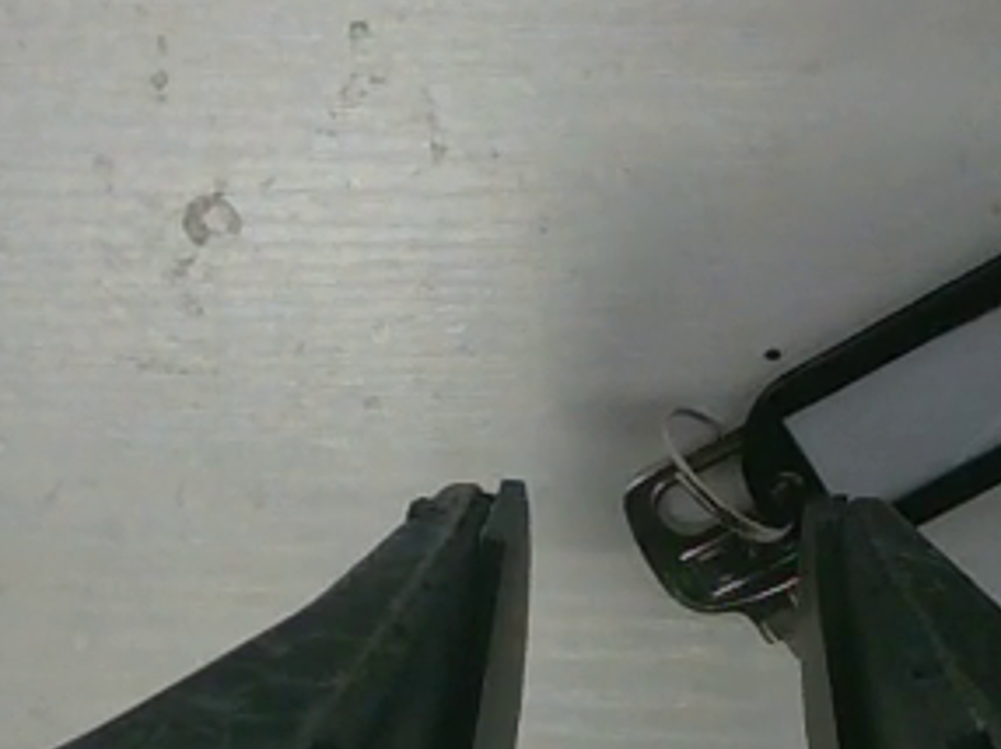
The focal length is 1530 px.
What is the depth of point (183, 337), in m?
0.170
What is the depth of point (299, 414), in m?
0.173
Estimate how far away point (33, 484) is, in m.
0.179
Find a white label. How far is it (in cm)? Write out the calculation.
Pixel: (981, 383)
Edges: (913, 354), (966, 461)
Size in pixels = sqrt((966 - 913)^2 + (461 - 354)^2) = 119 px
Physical size ≈ 1.3 cm
Depth = focal length * physical size / size in pixels = 1530 * 1.3 / 119 = 16.7 cm
